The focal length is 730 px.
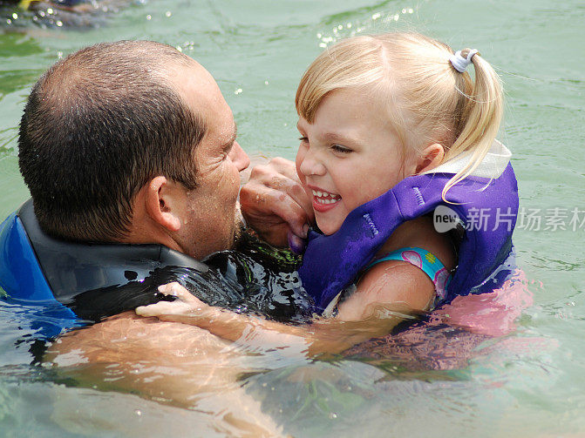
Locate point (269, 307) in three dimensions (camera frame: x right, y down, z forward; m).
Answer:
(-0.10, 0.41, 3.34)

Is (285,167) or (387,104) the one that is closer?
(387,104)

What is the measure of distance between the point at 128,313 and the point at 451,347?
1351 millimetres

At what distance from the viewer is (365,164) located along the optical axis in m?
3.23

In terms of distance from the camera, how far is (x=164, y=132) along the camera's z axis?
3010 mm

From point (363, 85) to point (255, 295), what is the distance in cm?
108

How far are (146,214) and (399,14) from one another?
206 inches

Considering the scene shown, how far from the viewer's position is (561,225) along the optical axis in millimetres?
4487

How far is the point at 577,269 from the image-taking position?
13.0 feet

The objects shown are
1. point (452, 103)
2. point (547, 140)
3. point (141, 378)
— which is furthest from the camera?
point (547, 140)

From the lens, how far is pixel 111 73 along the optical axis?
117 inches

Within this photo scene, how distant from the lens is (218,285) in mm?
3203

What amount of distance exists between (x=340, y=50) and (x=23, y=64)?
4370mm

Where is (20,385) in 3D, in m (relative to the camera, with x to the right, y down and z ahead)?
(-1.07, 0.66, 2.85)

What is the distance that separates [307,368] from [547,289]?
4.93ft

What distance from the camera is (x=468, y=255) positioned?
3.16 metres

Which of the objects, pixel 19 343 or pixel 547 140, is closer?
pixel 19 343

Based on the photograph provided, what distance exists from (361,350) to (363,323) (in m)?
0.13

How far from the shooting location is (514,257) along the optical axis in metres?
3.63

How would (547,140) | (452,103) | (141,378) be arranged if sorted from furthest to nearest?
(547,140) → (452,103) → (141,378)

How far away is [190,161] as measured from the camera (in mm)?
3136

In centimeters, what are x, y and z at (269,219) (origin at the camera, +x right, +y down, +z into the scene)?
(-12, 0, 369)
